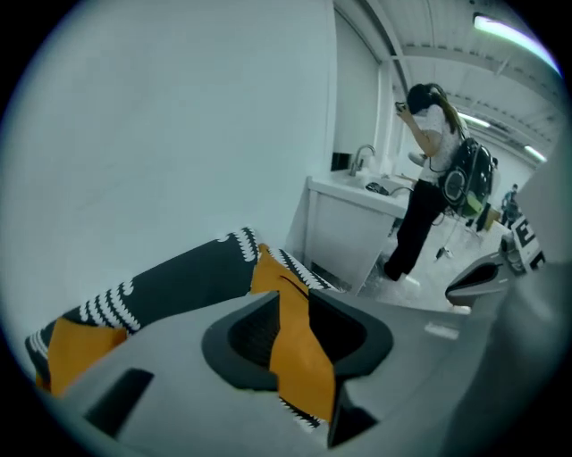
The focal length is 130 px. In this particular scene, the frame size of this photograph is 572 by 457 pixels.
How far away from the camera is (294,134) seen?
0.53 metres

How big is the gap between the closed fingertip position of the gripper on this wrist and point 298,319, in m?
0.15

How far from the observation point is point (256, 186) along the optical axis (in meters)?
0.52

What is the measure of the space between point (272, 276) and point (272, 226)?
1.374 ft

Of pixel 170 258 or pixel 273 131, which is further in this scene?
pixel 273 131

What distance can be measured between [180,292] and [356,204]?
0.79 meters

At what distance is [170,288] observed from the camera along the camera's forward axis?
1.109 feet

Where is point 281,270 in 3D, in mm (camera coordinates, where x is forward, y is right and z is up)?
(285, -14, -94)

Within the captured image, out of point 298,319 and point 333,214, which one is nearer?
point 298,319

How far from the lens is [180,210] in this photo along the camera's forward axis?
1.178 feet

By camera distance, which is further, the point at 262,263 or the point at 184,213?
the point at 184,213

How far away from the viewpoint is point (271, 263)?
0.29m

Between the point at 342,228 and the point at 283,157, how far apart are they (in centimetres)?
46.3

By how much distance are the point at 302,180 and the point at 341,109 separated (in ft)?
2.51

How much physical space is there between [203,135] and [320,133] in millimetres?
581

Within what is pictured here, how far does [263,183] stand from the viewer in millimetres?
537

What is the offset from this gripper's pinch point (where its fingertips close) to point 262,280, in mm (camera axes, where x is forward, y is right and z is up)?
(149, -61, -55)

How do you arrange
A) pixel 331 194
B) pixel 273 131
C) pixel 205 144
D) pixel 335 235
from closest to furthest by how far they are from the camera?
pixel 205 144 < pixel 273 131 < pixel 331 194 < pixel 335 235

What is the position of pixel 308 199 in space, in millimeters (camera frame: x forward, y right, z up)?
(786, 122, 166)

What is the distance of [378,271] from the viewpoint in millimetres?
1053

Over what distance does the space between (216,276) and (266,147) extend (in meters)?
0.53

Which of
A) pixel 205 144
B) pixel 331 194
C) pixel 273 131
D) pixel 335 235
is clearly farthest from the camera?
pixel 335 235

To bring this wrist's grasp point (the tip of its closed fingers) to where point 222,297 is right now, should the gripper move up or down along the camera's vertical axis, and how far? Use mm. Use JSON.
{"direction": "down", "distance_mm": 221}

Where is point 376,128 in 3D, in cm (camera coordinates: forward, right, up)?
(141.5, 122.5, 138.1)

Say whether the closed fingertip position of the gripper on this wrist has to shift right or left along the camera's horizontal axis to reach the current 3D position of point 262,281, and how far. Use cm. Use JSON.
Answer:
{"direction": "left", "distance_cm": 6.0}

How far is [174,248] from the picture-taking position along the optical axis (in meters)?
0.38

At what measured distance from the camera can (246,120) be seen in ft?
1.25
